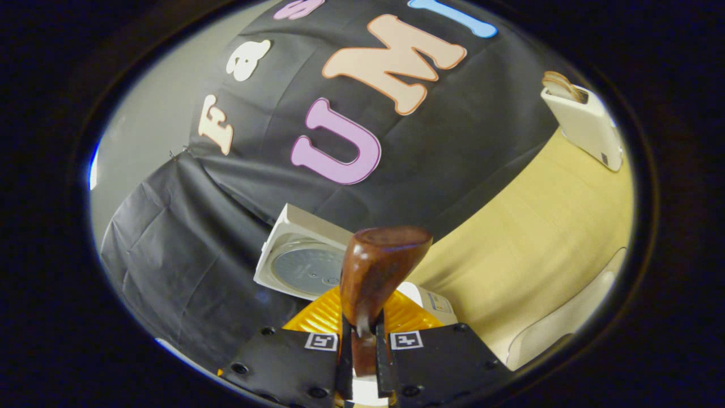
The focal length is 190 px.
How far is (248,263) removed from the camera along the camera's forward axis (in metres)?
0.78

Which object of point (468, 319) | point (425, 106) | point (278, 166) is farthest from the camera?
point (278, 166)

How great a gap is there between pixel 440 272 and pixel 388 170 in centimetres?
37.7

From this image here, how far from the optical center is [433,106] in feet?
1.32

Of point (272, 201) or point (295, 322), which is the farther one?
point (272, 201)

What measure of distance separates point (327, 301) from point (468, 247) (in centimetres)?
43.9

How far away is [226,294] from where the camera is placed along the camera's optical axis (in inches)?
22.79

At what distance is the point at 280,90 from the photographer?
431 millimetres

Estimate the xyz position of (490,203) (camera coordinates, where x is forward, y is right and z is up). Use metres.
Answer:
(0.425, 0.361, 0.014)

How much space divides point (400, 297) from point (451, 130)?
512 mm

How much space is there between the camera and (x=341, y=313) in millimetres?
91

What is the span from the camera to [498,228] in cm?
35.9

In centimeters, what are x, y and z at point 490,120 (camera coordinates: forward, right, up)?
(37.5, 37.5, 29.0)

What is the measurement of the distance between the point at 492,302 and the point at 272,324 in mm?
821

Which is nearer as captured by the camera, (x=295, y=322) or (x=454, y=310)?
(x=295, y=322)

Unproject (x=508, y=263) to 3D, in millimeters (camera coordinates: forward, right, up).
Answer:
(280, 312, -134)

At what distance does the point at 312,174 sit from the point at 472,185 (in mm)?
552

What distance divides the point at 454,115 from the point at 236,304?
117.1 centimetres

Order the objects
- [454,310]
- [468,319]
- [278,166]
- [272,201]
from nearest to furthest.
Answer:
[468,319]
[454,310]
[278,166]
[272,201]

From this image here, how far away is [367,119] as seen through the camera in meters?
0.47

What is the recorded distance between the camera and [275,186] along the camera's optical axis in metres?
0.69

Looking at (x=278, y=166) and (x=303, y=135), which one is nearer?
(x=303, y=135)

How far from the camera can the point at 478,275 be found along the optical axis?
1.092 feet
